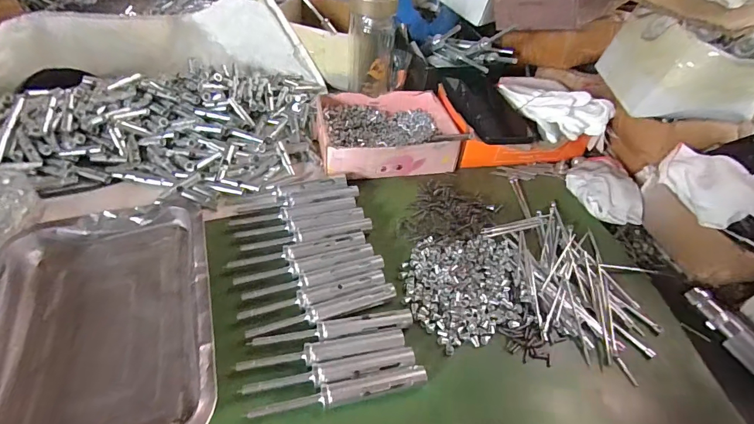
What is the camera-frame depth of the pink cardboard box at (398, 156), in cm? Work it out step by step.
Edge pixels: (316, 135), (459, 133)
Physical size across the line of sight ≈ 19.8 cm
Size in pixels = √((459 - 316)² + (135 - 133)²) = 143 px
Focal length ≈ 390 px
Depth = focal length · physical size / size in pixels = 390 · 19.8 / 143 = 54.0 cm
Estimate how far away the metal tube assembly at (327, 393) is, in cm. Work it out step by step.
Edge pixels: (245, 416), (426, 373)
Physical size across the line of sight ≈ 15.2 cm
Size in pixels = √((426 - 245)² + (416 - 373)²) = 186 px
Depth = focal length · physical size / size in pixels = 390 · 15.2 / 186 = 31.9 cm
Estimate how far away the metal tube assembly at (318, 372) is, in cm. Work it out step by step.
Edge pixels: (239, 393), (414, 353)
Physical size across the line of sight ≈ 15.1 cm
Size in pixels = √((414 - 239)² + (393 - 353)²) = 180 px
Depth = focal length · physical size / size in pixels = 390 · 15.1 / 180 = 32.7 cm
